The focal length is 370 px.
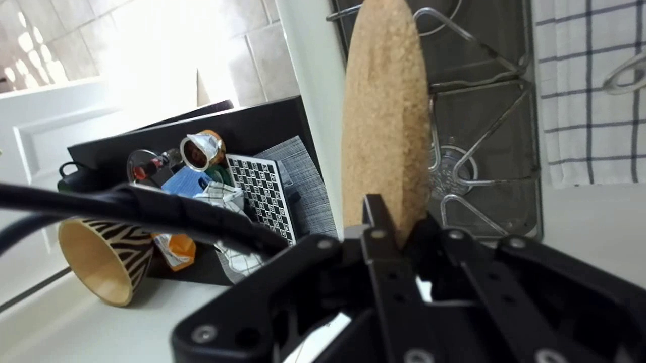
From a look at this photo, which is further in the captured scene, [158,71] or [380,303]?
[158,71]

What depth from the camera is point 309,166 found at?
0.786 meters

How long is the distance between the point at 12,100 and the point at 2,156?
17.6 cm

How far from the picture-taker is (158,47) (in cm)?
178.9

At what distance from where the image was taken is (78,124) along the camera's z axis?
1.341 meters

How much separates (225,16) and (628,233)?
1579 millimetres

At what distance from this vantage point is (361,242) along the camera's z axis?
12.5 cm

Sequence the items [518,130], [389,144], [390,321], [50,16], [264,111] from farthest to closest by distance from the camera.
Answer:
[50,16] > [264,111] > [518,130] > [389,144] > [390,321]

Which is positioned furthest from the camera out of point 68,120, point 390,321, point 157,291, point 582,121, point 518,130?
point 68,120

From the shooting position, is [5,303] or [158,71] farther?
[158,71]

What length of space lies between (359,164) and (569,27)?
1.099ft

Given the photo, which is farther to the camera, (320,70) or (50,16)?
(50,16)

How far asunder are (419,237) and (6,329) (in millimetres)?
1502

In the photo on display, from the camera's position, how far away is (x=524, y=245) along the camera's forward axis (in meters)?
0.118

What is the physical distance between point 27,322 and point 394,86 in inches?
58.44

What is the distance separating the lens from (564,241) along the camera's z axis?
1.512 ft

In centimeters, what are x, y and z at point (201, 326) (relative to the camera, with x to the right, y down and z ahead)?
(-2.8, 3.3, 8.4)

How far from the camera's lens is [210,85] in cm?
175.5

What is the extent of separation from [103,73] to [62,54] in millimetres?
330

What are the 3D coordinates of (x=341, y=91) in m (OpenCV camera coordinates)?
(0.021, -0.125, 0.506)

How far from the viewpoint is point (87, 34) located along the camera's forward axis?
1.964m

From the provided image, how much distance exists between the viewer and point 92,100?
1.371 metres

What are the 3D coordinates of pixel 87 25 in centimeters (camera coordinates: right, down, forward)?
(-125.4, -82.6, 194.4)
